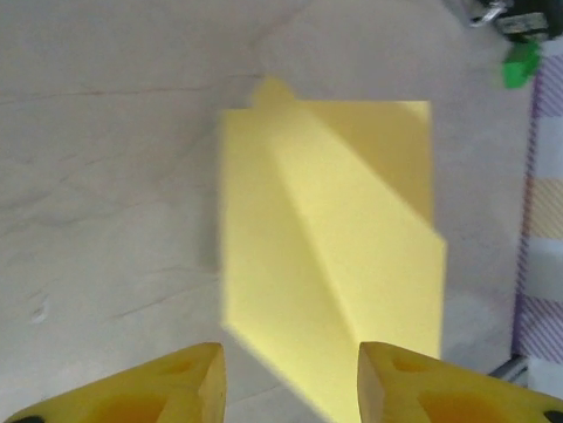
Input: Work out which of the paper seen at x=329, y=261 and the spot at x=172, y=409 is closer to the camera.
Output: spot at x=172, y=409
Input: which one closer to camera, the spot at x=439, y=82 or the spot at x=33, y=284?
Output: spot at x=33, y=284
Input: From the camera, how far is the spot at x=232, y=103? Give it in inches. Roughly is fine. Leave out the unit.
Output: 10
